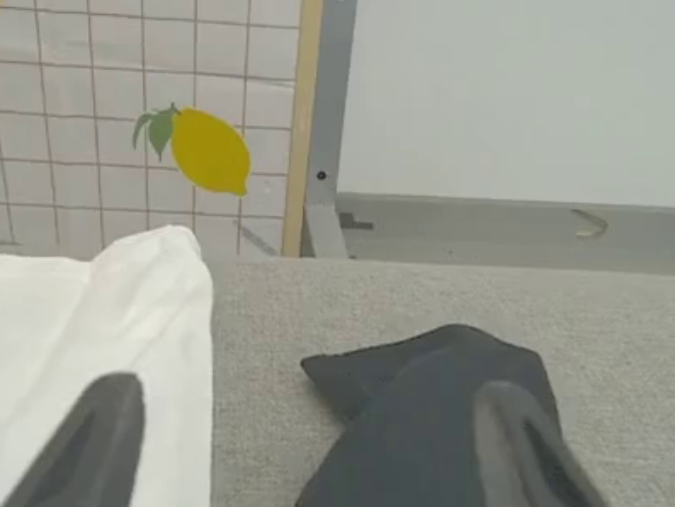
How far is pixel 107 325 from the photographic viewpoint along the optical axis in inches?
12.25

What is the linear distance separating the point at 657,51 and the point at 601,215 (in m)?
0.268

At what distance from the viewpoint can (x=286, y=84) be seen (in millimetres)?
840

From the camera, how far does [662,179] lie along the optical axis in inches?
44.39

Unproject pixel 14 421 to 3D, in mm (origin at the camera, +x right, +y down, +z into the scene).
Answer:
(-102, 53, 256)

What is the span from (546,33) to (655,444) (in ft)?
2.627

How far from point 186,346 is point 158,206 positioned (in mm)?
607

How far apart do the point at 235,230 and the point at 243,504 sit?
0.683 meters

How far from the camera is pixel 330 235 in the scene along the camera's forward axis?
39.27 inches

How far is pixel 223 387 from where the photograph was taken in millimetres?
290

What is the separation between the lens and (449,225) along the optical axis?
1194 mm

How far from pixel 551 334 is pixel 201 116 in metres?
0.569

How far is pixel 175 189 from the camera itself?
0.886m

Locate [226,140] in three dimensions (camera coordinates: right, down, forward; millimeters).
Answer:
(-113, -113, 863)

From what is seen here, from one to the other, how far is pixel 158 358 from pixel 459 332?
111 millimetres

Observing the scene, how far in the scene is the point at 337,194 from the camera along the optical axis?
1.103 metres

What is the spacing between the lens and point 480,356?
0.280 metres

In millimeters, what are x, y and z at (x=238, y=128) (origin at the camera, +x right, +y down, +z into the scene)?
(-100, -125, 859)

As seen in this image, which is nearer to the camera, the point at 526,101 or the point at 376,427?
the point at 376,427

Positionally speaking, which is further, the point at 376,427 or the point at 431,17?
the point at 431,17
